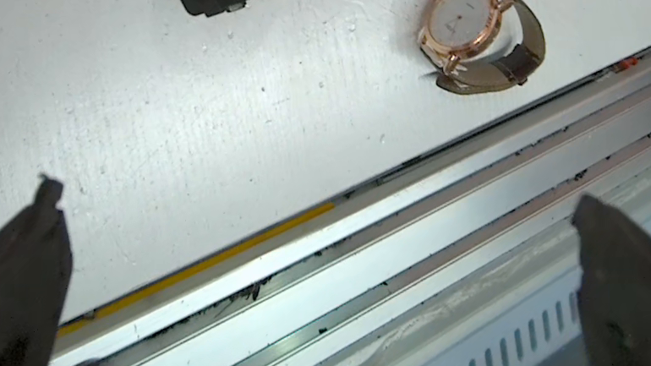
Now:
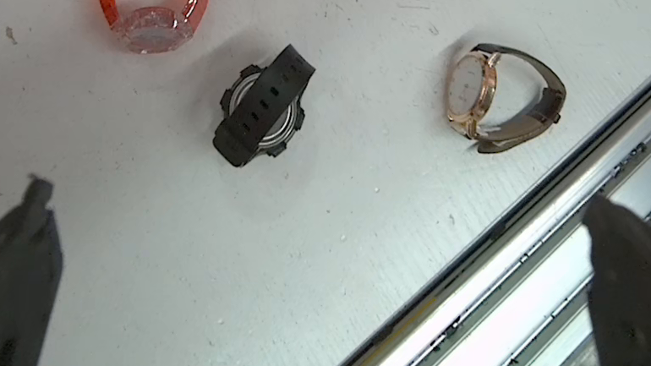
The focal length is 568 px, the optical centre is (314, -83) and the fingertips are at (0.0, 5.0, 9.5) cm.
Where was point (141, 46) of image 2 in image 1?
out of view
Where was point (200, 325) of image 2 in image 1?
[76, 168]
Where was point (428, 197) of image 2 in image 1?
[368, 110]
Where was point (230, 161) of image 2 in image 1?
[184, 4]
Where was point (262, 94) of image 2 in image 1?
out of view
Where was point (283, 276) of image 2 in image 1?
[190, 143]
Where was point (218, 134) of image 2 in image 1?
out of view
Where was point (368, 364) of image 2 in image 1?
[247, 254]
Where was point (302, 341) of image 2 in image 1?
[189, 215]
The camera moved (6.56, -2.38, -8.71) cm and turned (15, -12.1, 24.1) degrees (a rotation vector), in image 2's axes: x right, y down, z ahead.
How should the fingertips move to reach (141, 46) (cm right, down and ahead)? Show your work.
In image 1: out of view, so can't triangulate
Depth by eye: about 31.7 cm
Right of the camera: about -9.7 cm
Down from the camera: about 6.8 cm
From the fingertips = (right, down, depth) - fingertips = (-9.7, 6.8, 31.7) - (0.0, 5.0, 9.5) = (-9.7, 1.8, 22.2) cm
Between the fingers? no
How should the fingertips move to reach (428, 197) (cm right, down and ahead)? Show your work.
In image 1: (368, 110)
Lens distortion: small
Without the rotation = (368, 110) rotated by (-15, 12.1, -24.1) degrees = (633, 234)
Disparity in x = 633 - 428 = 205 px
Pixels from centre = 633 - 314 = 319 px
Depth = (focal length * move right - pixels from centre * move ahead) / disparity = (568 * 6.56 - 319 * (-8.71)) / 205 = (3726.08 - (-2778.49)) / 205 = 6504.57 / 205 = 31.7 cm
Right of the camera: about 6.4 cm
Down from the camera: about 14.7 cm
From the fingertips = (right, down, depth) - fingertips = (6.4, 14.7, 31.7) - (0.0, 5.0, 9.5) = (6.4, 9.7, 22.2) cm
Between the fingers? no
